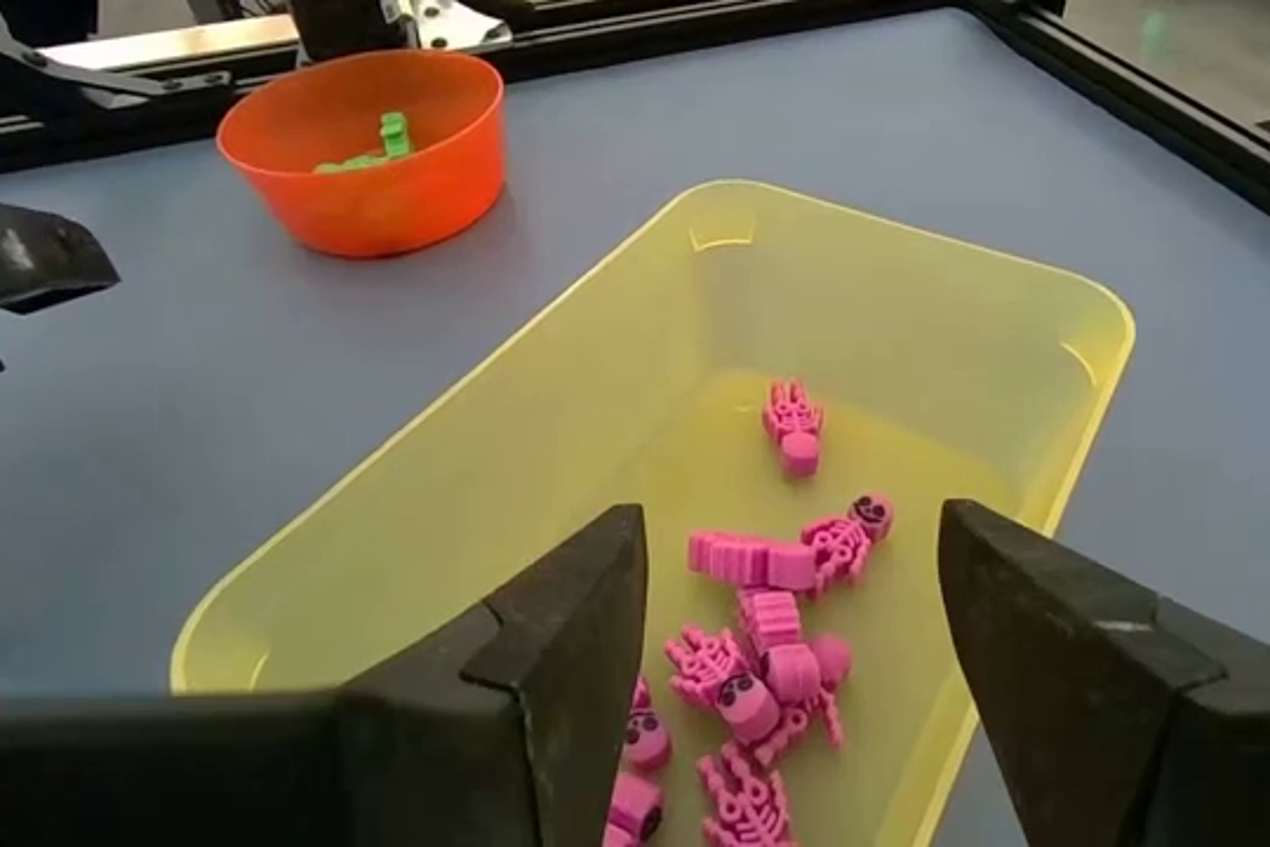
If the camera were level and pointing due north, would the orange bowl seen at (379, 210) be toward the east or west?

west

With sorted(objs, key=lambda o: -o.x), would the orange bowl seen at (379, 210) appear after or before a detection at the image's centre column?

after

